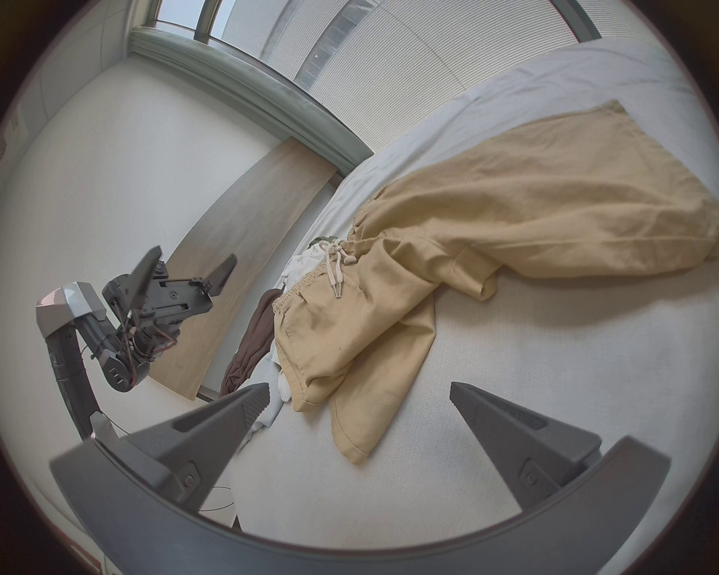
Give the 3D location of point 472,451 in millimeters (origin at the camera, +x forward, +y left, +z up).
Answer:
(78, -64, -92)

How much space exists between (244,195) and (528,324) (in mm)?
1131

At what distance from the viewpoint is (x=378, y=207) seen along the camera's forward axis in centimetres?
25.4

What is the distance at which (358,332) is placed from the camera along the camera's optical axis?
0.485ft

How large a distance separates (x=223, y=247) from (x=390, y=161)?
0.789 m

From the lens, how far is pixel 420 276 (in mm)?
144

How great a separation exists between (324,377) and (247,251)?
85.1 cm

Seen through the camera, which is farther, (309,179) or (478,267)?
(309,179)

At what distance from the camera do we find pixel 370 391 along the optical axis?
0.140 metres

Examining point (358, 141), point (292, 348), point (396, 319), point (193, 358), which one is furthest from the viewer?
point (358, 141)

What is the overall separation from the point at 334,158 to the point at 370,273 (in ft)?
4.144

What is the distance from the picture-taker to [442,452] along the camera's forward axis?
9.0cm

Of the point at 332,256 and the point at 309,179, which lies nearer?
the point at 332,256

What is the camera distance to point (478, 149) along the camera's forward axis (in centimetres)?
19.7

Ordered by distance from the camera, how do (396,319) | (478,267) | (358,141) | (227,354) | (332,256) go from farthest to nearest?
1. (358,141)
2. (227,354)
3. (332,256)
4. (396,319)
5. (478,267)

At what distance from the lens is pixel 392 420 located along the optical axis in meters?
0.129

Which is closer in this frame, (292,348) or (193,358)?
(292,348)

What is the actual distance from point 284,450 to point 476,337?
261mm

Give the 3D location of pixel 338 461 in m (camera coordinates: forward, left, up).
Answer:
(0.137, 0.018, -0.156)

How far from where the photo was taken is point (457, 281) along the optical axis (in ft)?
0.395

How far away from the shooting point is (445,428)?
9.8 cm

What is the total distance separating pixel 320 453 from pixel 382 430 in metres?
0.092

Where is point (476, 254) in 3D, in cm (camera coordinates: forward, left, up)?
(11.5, -7.8, 2.2)
